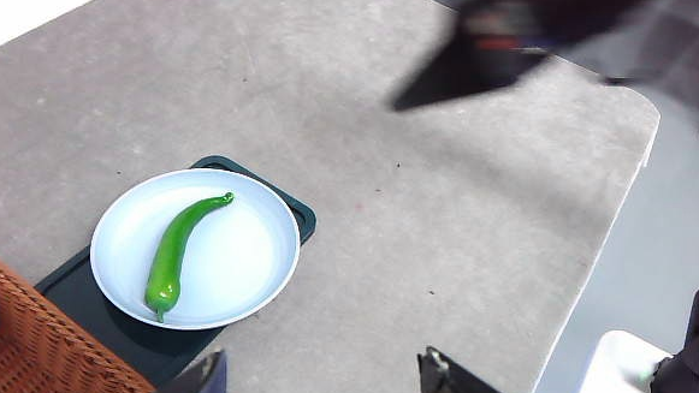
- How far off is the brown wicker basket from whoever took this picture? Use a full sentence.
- The estimated depth of the brown wicker basket from the camera is 45.3 cm.
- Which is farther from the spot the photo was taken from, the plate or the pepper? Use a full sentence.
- As for the plate and the pepper, the farther away is the plate.
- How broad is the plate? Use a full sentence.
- Width-wise, the plate comes in at 19.9 cm.
